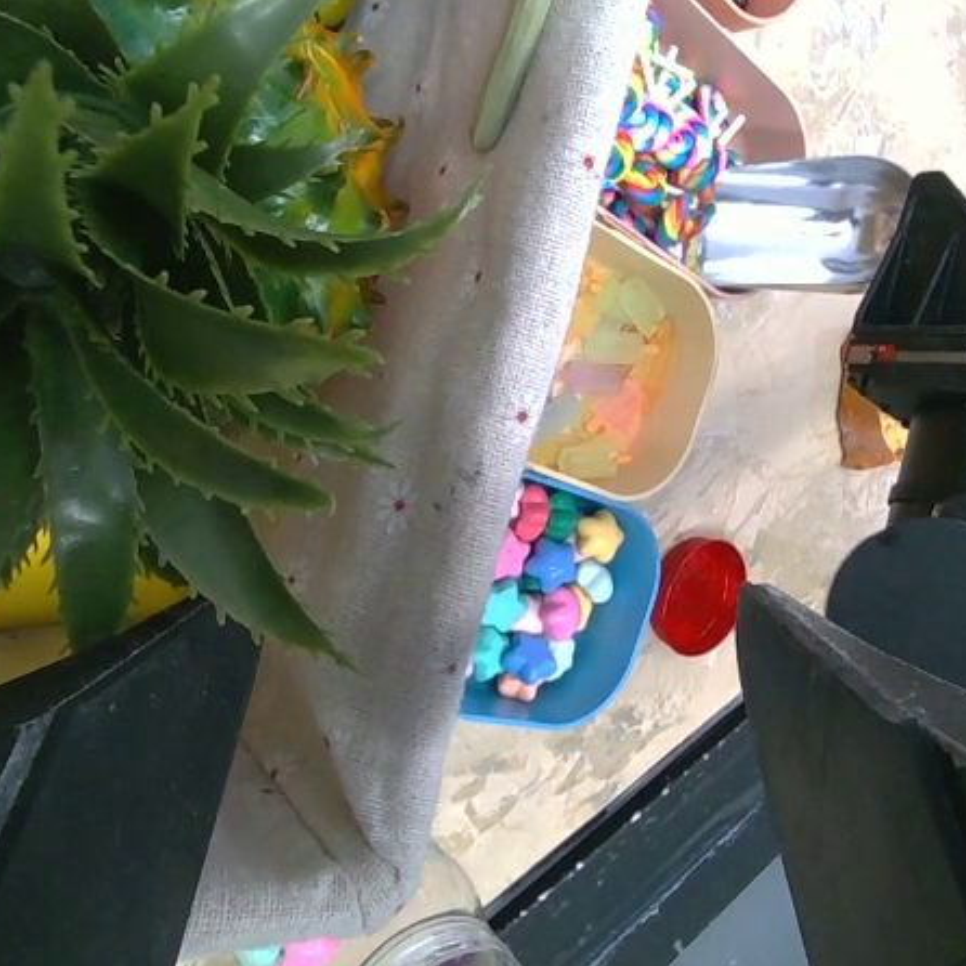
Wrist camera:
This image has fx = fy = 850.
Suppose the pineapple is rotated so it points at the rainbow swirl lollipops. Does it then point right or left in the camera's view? right
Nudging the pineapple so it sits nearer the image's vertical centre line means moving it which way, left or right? right
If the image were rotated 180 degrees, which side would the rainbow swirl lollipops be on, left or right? left
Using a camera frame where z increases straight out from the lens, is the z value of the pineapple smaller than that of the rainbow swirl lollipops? yes
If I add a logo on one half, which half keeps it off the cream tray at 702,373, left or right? left
